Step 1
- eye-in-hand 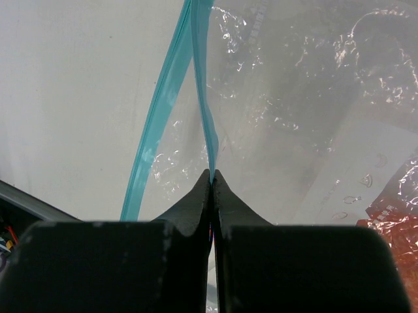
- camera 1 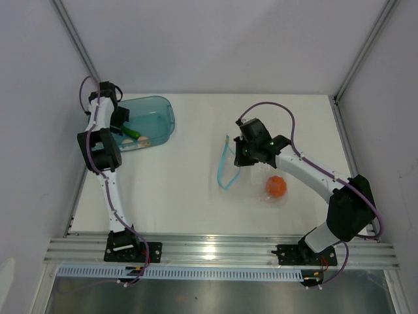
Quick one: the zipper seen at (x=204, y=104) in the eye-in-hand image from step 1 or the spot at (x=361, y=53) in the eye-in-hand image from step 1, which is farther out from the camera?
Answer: the zipper seen at (x=204, y=104) in the eye-in-hand image from step 1
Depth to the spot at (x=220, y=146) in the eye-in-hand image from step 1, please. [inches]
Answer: around 11.0 inches
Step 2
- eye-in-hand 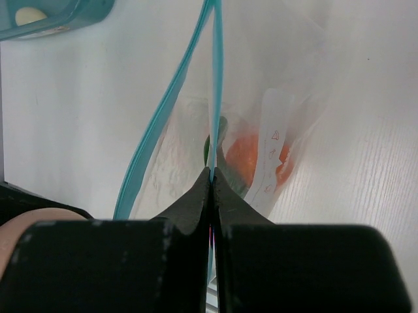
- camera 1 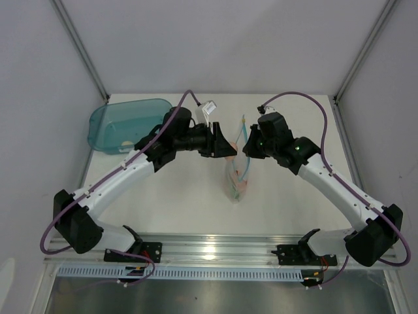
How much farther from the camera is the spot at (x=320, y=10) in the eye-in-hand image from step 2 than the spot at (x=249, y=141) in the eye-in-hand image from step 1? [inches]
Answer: 2.1 inches
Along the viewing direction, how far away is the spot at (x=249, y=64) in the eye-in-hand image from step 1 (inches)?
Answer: around 9.7 inches
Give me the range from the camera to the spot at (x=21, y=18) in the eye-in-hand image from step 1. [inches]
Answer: around 12.5 inches
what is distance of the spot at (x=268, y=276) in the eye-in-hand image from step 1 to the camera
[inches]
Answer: around 1.4 inches
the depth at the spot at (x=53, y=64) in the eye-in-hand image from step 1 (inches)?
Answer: around 12.6 inches
